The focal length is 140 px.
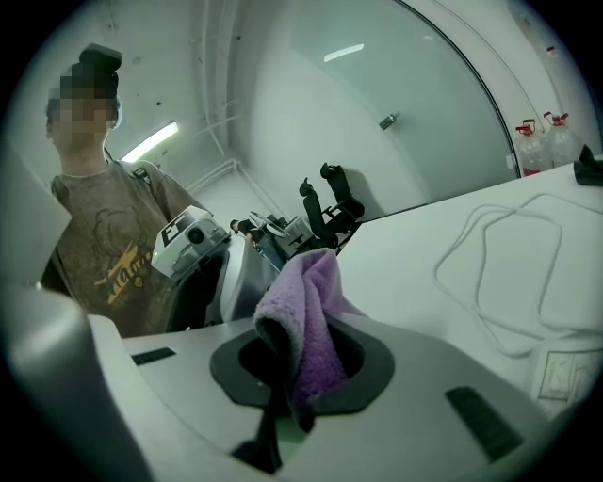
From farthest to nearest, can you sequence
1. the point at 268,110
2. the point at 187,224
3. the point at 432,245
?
the point at 268,110 → the point at 432,245 → the point at 187,224

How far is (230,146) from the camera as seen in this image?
10.514 ft

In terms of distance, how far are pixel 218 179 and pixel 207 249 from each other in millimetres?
4275

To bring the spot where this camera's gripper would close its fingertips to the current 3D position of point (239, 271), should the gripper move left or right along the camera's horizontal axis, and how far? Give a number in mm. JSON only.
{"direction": "left", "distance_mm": 34}

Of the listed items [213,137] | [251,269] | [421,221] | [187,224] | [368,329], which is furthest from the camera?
[213,137]

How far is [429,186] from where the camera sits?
3.526 feet

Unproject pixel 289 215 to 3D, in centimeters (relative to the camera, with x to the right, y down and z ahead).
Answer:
(-35.4, -58.7, 361.4)

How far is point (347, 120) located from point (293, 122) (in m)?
0.825

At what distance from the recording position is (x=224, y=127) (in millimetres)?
2567

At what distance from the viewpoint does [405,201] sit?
1389mm

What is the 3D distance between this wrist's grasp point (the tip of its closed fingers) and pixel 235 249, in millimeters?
68

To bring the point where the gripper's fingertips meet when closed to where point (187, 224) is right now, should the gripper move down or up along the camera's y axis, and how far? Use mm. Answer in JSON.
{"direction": "up", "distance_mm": 68}

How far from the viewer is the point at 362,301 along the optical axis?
0.182 metres

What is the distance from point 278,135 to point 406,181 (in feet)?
6.465

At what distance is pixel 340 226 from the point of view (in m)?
1.855

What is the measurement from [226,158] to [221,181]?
622 millimetres

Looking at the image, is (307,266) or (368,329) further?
(307,266)

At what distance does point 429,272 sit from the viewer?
13.6cm

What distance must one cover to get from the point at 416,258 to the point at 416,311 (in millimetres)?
81

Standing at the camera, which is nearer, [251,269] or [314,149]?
[251,269]

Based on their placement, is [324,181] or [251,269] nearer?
[251,269]

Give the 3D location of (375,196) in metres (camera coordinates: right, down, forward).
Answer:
(0.907, -0.526, 1.652)

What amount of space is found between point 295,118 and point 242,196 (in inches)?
100.24

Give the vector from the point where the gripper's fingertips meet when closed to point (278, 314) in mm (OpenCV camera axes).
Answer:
(-4, -21, -51)

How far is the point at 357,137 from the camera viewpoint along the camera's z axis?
4.207 feet

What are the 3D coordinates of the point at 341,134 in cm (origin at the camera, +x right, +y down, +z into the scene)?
(42.8, -117.1, 137.2)

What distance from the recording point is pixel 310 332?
6.5 centimetres
